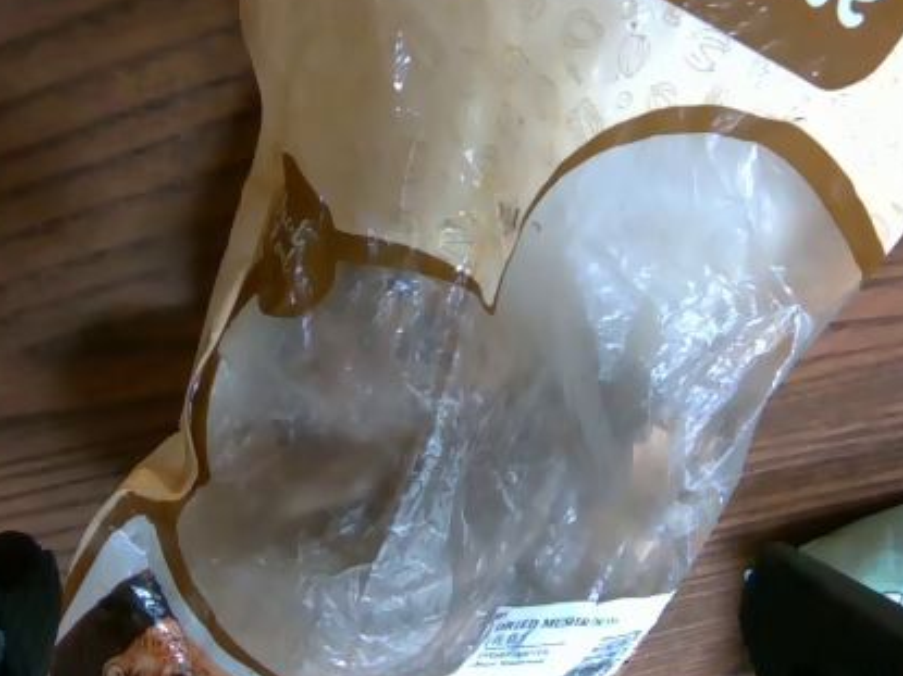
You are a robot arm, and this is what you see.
In a straight line, how far is the snack bag located at (499,411) from the fingertips? I need it in millimeters. Return JSON.
Answer:
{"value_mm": 31}
